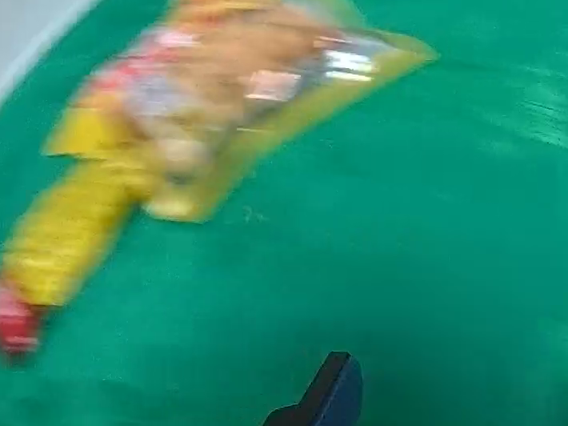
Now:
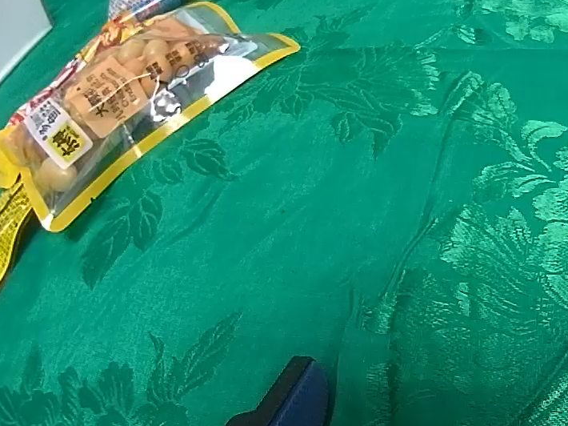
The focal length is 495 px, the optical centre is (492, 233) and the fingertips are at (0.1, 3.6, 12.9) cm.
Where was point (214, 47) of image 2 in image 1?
[337, 41]
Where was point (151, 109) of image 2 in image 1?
[274, 98]
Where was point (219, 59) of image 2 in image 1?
[340, 54]
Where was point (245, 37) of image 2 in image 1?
[362, 33]
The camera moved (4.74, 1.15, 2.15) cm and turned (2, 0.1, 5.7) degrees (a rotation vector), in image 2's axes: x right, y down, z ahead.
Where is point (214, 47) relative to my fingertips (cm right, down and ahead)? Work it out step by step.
Same point in image 1: (337, 41)
Lens distortion: too large to triangulate
Depth by eye ≈ 19.3 cm
Right of the camera ≈ -13.0 cm
Down from the camera ≈ -8.7 cm
Offset = (right, down, depth) - fingertips = (-13.0, -8.7, 19.3) - (0.1, 3.6, 12.9) = (-13.1, -12.3, 6.4) cm
Would the fingertips close on that exact spot? no
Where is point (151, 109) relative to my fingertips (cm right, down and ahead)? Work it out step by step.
Same point in image 1: (274, 98)
Lens distortion: too large to triangulate
Depth by eye ≈ 17.1 cm
Right of the camera ≈ -14.7 cm
Down from the camera ≈ -5.3 cm
Offset = (right, down, depth) - fingertips = (-14.7, -5.3, 17.1) - (0.1, 3.6, 12.9) = (-14.8, -8.9, 4.2) cm
Would the fingertips close on that exact spot? no
